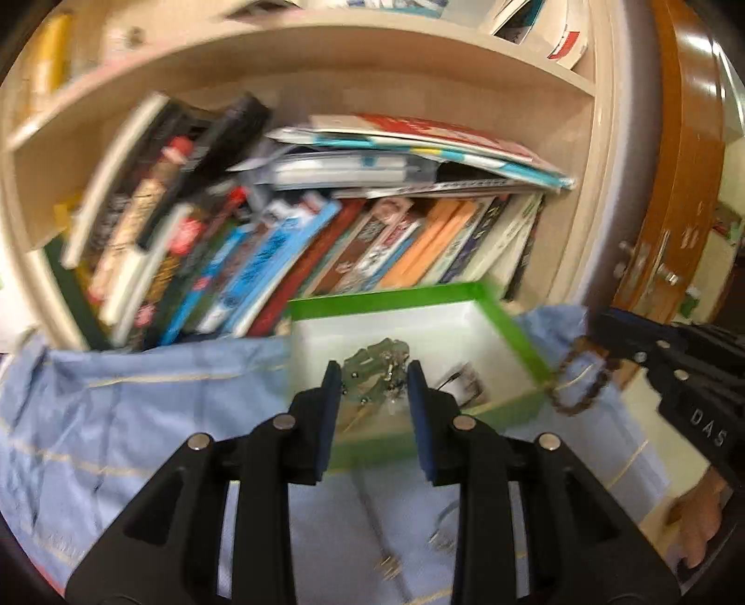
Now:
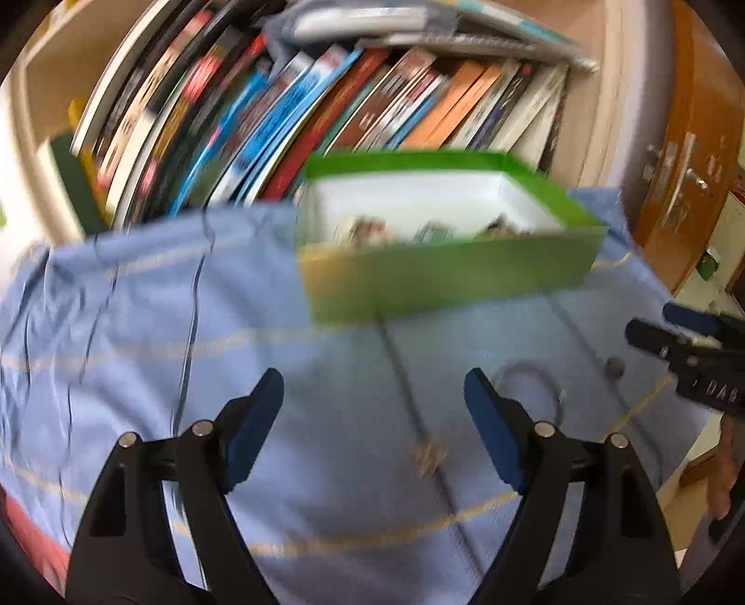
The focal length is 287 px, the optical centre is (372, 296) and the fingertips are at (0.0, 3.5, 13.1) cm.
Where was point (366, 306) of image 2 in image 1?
[344, 460]
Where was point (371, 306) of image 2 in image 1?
[348, 458]
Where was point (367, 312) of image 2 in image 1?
[343, 462]
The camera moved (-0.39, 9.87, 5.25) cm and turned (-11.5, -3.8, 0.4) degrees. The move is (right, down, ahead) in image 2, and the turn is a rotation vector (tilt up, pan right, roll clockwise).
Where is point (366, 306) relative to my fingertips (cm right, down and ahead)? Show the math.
Match in image 1: (344, 460)
Lens distortion: too large to triangulate
Depth by eye ≈ 21.2 cm
Right of the camera = (x - centre x) · depth / focal length = (366 - 372) · 21.2 / 287 = -0.4 cm
Down from the camera = (y - centre y) · depth / focal length = (306 - 296) · 21.2 / 287 = 0.7 cm
From the fingertips = (right, down, depth) - fingertips = (-0.4, 0.7, 21.2) - (0.0, 3.5, 13.1) = (-0.4, -2.8, 8.1) cm
Between the fingers? no
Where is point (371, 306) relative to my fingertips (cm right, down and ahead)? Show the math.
Match in image 1: (348, 458)
Lens distortion: too large to triangulate
Depth by eye ≈ 21.4 cm
Right of the camera = (x - centre x) · depth / focal length = (371 - 372) · 21.4 / 287 = -0.1 cm
Down from the camera = (y - centre y) · depth / focal length = (306 - 296) · 21.4 / 287 = 0.7 cm
From the fingertips = (right, down, depth) - fingertips = (-0.1, 0.7, 21.4) - (0.0, 3.5, 13.1) = (-0.1, -2.8, 8.3) cm
Between the fingers? no
